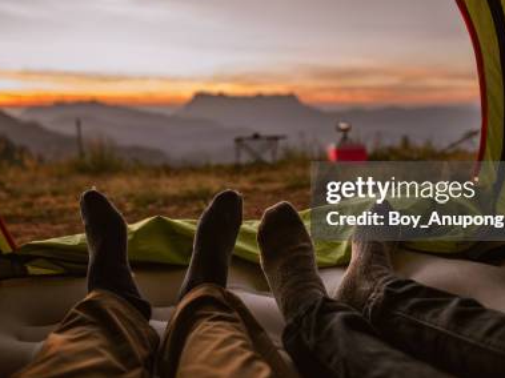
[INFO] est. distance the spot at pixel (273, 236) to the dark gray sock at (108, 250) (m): 0.30
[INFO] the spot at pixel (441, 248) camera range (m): 1.21
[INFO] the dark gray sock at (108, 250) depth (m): 1.07
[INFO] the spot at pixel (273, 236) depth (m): 1.12
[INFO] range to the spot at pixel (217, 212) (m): 1.15
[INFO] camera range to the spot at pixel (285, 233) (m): 1.12
